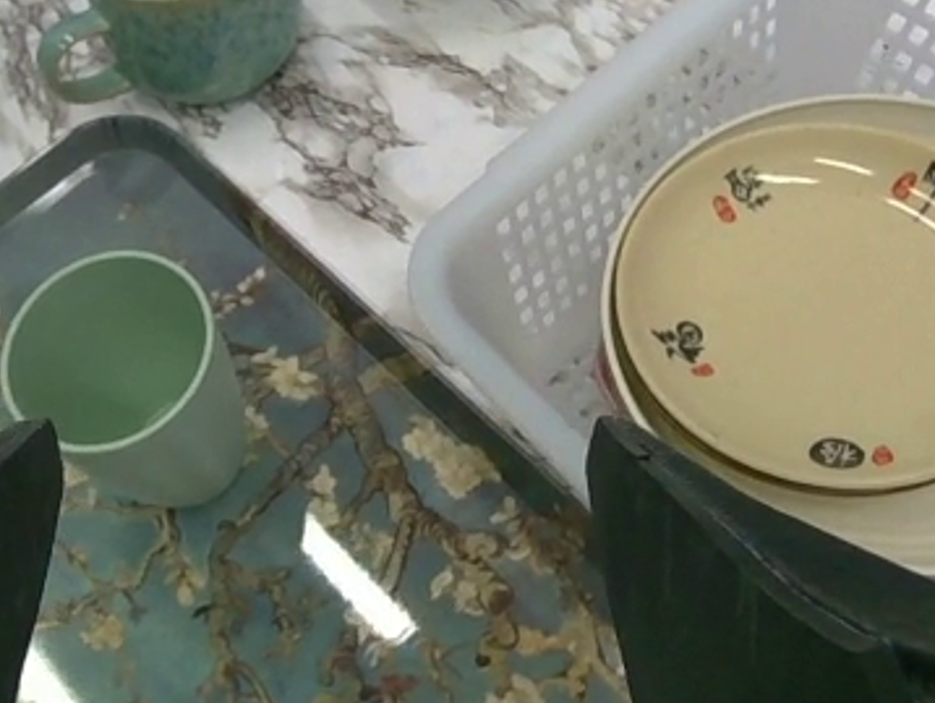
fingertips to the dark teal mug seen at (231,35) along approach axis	34.2 centimetres
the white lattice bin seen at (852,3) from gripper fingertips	38.4 centimetres
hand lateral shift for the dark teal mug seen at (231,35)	left 5.5 centimetres
